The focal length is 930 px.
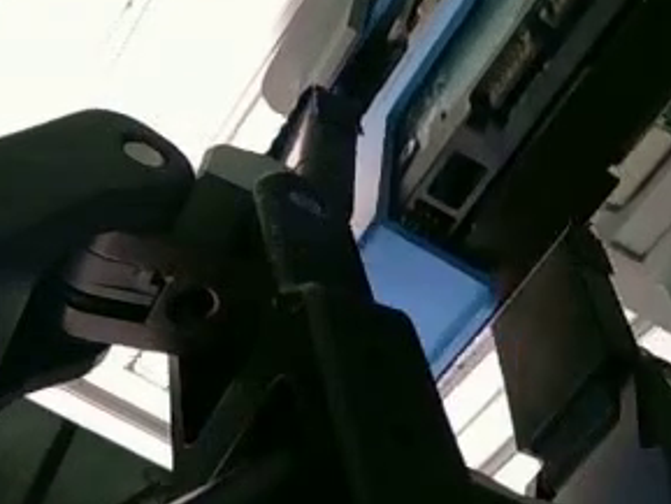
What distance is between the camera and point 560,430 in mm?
124

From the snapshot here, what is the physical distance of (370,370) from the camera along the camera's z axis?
85 millimetres

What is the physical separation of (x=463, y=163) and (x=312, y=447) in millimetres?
60

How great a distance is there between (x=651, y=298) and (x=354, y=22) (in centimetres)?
13.9

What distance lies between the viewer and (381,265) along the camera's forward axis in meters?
0.128

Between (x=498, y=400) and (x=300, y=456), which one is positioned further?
(x=498, y=400)

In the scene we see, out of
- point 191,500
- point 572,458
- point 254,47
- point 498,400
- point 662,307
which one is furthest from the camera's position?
point 498,400

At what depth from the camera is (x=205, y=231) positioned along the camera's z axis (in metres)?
0.108

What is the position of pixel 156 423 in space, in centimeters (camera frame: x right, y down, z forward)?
(-7.0, 6.7, 36.4)

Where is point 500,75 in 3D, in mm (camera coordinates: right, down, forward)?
(23, -25, 130)

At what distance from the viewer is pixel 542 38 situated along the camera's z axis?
0.417ft

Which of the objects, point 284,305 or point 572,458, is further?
point 572,458

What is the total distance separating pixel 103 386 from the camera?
35.6 centimetres

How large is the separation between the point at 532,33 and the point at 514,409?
0.055 metres

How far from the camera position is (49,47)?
0.288 m

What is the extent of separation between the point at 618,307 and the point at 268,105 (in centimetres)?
17.5

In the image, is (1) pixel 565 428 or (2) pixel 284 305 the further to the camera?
(1) pixel 565 428

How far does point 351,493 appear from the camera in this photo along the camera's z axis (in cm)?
7.2

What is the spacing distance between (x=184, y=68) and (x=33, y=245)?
0.683 feet

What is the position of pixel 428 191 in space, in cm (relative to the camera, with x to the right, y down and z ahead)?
(1.3, -0.8, 12.9)

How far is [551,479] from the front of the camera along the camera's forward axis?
0.397 ft

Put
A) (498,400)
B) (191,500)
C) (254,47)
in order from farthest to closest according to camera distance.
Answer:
(498,400) → (254,47) → (191,500)

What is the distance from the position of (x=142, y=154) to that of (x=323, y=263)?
2.5 centimetres
